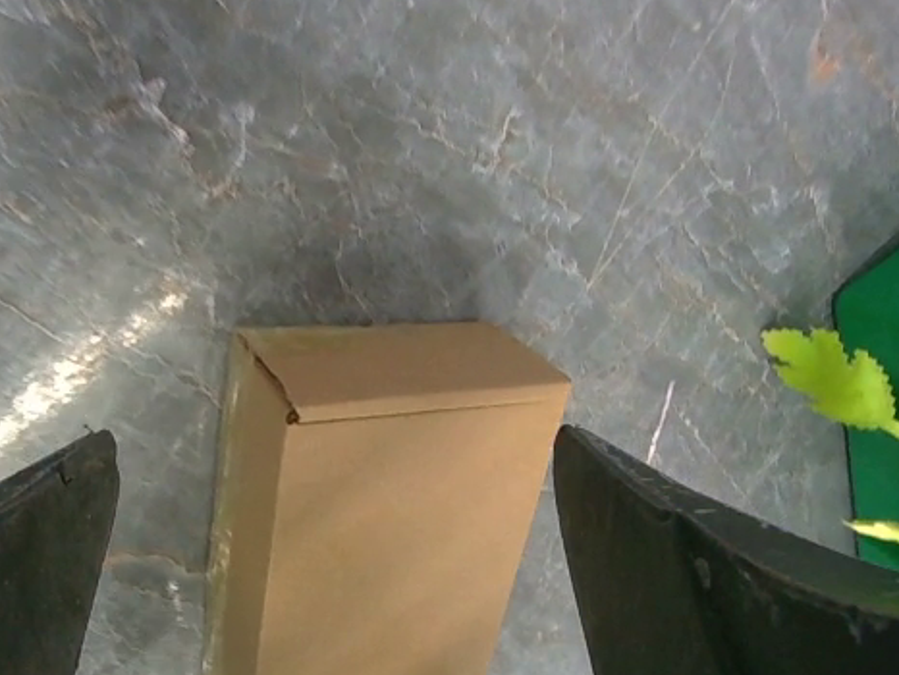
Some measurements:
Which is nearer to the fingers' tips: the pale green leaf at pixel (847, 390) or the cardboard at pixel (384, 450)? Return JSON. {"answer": "cardboard"}
